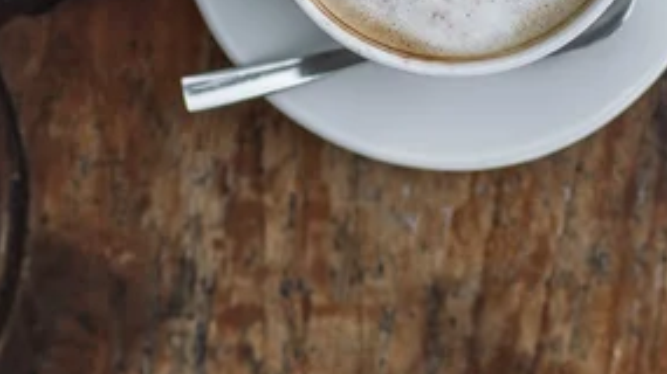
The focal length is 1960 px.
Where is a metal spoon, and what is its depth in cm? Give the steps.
Position in the image: (340, 59)
Endpoints: (181, 92), (630, 8)
Span in pixels = √((630 - 181)² + (92 - 8)²) = 457 px
Physical span ≈ 12.6 cm
Distance from the camera = focal length · physical span / span in pixels = 1960 · 12.6 / 457 = 54.0 cm
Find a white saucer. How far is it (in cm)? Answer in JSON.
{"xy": [513, 94], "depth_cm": 56.3}
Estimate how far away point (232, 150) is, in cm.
60.5
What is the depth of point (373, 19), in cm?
52.9
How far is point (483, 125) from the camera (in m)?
0.562
